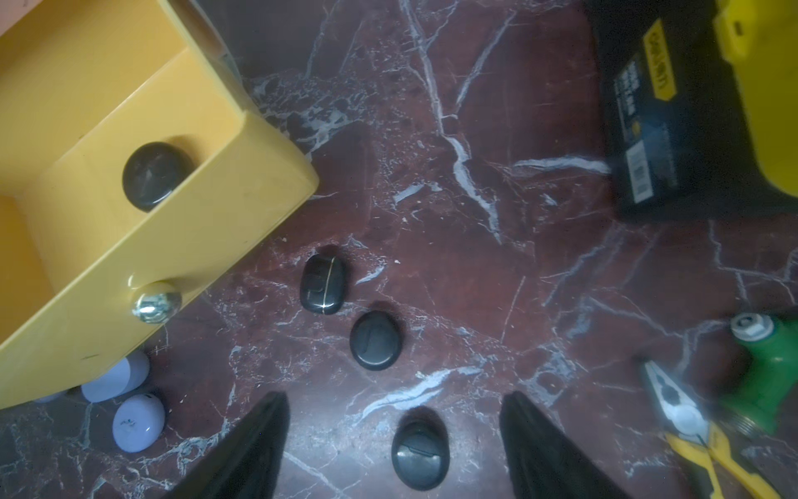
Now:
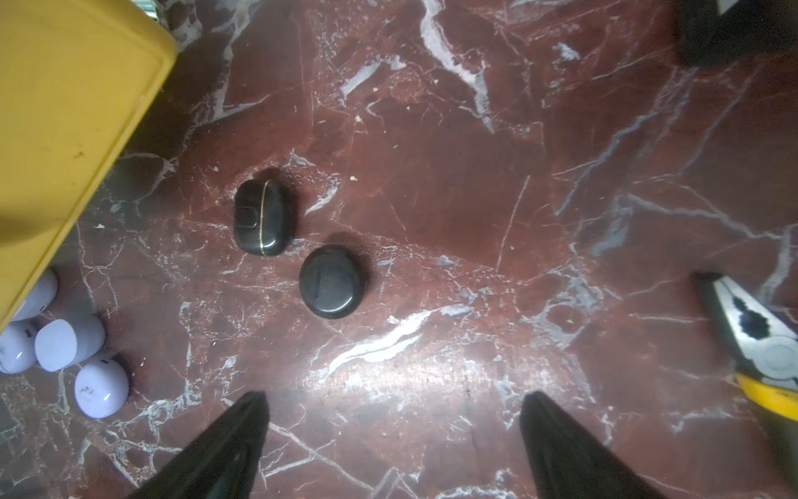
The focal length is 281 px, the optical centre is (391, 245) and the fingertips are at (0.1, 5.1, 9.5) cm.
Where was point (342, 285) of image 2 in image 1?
[386, 344]
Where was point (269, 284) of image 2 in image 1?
[318, 337]
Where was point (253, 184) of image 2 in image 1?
[322, 258]
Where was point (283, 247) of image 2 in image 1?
[338, 308]
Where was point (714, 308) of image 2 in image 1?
[646, 382]
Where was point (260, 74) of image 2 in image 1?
[331, 176]
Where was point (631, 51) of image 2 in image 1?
[588, 206]
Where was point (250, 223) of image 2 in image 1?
[318, 288]
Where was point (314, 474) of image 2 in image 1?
out of view
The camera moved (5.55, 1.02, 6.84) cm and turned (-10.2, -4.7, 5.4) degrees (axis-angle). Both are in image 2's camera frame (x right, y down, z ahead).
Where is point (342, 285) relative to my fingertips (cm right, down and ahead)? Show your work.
Same point in image 1: (386, 344)
Lens distortion: small
With the camera's turn undone = (386, 344) rotated by (10.2, 4.7, -5.4) degrees = (415, 290)
Parallax in x = 415 - 342 = 73 px
Pixels from centre = 415 - 391 = 24 px
Depth = (focal length * move right - pixels from centre * move ahead) / parallax = (281 * 5.55 - 24 * 6.84) / 73 = (1559.55 - 164.16) / 73 = 1395.39 / 73 = 19.1 cm
Right of the camera: about -3.3 cm
Down from the camera: about 2.5 cm
From the fingertips = (right, down, depth) - fingertips = (-3.3, 2.5, 19.1) - (0.1, 5.1, 9.5) = (-3.4, -2.6, 9.6) cm
If I closed now, would that point be between the fingertips? no
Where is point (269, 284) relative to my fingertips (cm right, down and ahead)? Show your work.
Same point in image 1: (318, 337)
Lens distortion: small
With the camera's turn undone = (318, 337) rotated by (10.2, 4.7, -5.4) degrees = (351, 288)
Parallax in x = 351 - 269 = 82 px
Pixels from centre = 351 - 391 = -40 px
Depth = (focal length * move right - pixels from centre * move ahead) / parallax = (281 * 5.55 - (-40) * 6.84) / 82 = (1559.55 - (-273.6)) / 82 = 1833.15 / 82 = 22.4 cm
Right of the camera: about -9.7 cm
Down from the camera: about 2.9 cm
From the fingertips = (right, down, depth) - fingertips = (-9.7, 2.9, 22.4) - (0.1, 5.1, 9.5) = (-9.8, -2.2, 12.9) cm
If I closed now, would that point be between the fingertips? no
